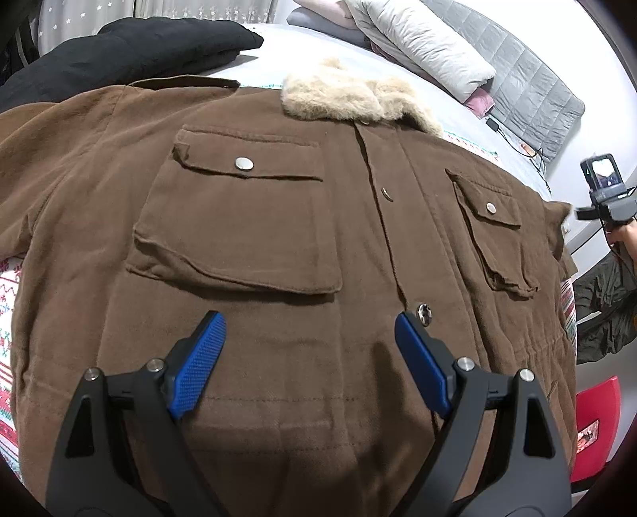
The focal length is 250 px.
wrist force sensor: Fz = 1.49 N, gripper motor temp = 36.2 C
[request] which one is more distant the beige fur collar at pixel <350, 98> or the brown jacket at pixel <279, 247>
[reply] beige fur collar
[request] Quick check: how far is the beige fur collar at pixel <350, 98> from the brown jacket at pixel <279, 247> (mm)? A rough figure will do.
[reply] 210
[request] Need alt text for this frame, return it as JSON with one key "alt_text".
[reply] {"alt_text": "Wrist-view photo of a brown jacket with a fluffy collar laid out on a bed, with two black gripper fingers with blue pads in front."}
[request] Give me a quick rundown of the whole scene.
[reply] A brown garment with chest pockets and a pale fluffy collar is spread out on a bed, with the gripper's blue-padded fingers over its lower part. Behind it are a black folded-looking cloth item, pillows or bedding and a grey quilted headboard. At the right edge there's a hand by a dark device and something red below it.
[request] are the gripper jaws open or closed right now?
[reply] The jaws are open, with a clear gap between the two fingers.
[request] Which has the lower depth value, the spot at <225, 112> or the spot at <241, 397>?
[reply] spot at <241, 397>
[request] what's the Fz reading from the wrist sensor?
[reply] Fz reads 1.49 N.
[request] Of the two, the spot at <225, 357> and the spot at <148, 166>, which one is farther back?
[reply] spot at <148, 166>
